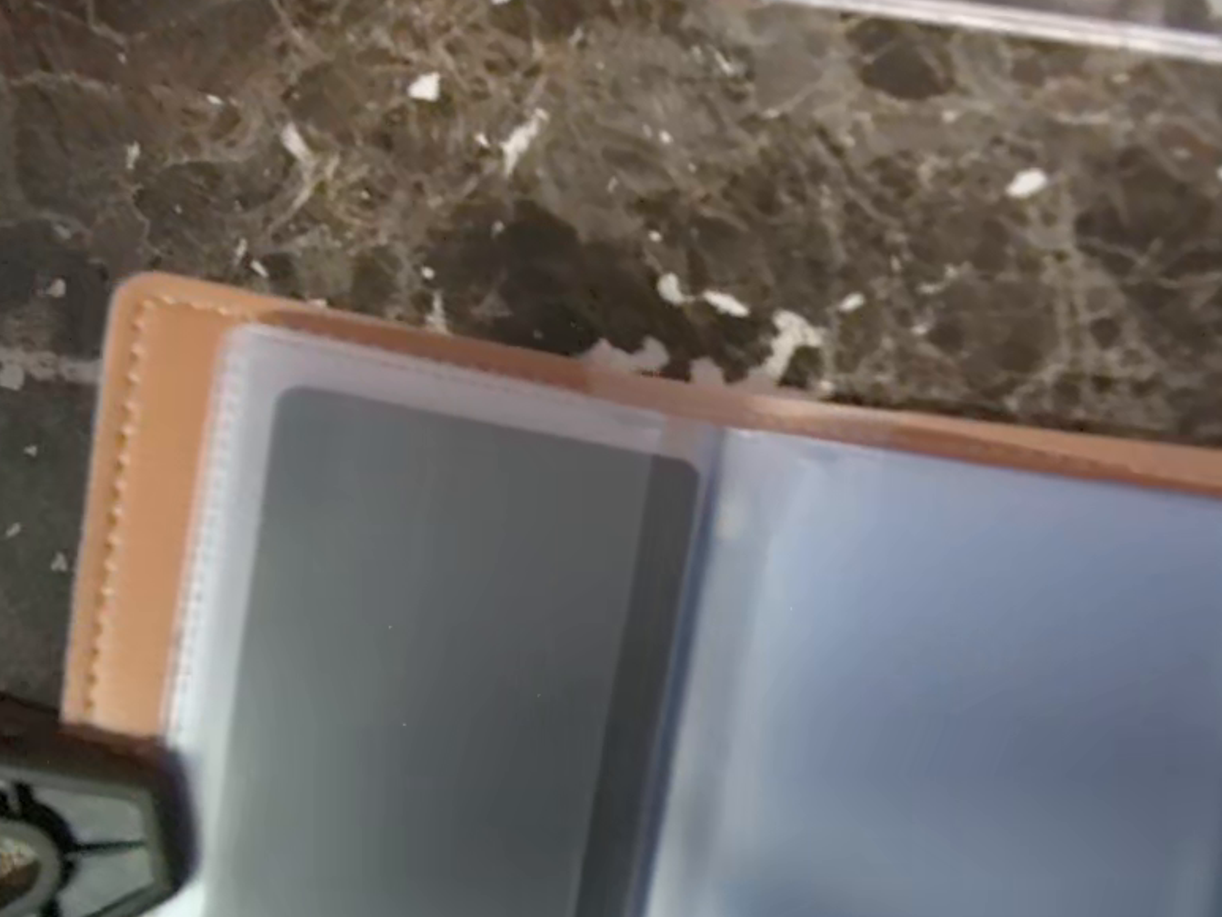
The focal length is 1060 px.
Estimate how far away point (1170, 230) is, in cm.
13.0
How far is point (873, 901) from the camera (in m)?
0.130
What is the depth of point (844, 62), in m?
0.149
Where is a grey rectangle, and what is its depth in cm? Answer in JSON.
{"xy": [467, 566], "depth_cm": 12.9}
